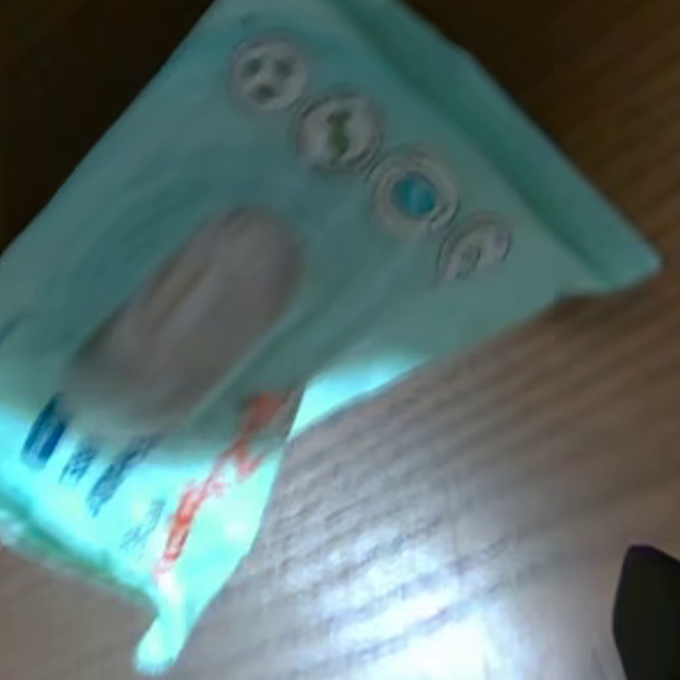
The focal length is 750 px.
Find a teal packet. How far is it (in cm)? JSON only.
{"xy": [322, 214], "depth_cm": 11.8}
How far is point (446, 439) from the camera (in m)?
0.151
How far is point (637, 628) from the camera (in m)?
0.092
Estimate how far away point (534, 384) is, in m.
0.149
